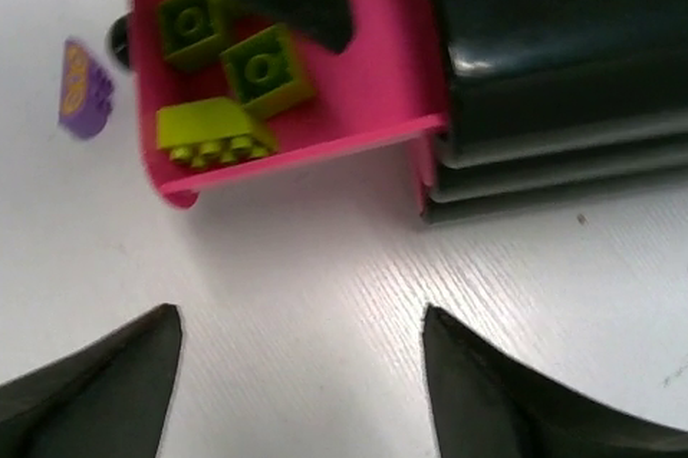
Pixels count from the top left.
<question>The green lego at pixel x=265, y=72 is how far from the camera?</question>
<answer>About 26.5 centimeters</answer>
<question>The green lego at pixel x=265, y=72 — how wide is it in reality?</question>
<answer>About 3.3 centimeters</answer>
